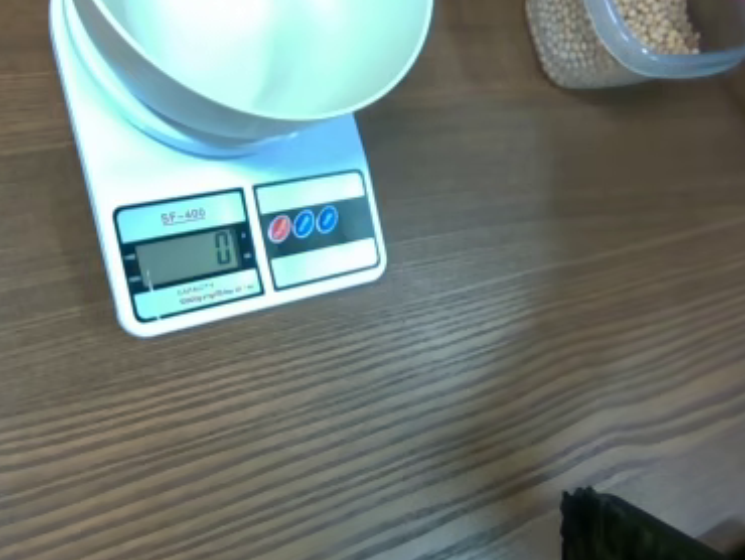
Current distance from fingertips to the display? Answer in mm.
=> 230 millimeters
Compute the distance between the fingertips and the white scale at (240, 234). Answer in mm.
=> 241 millimeters
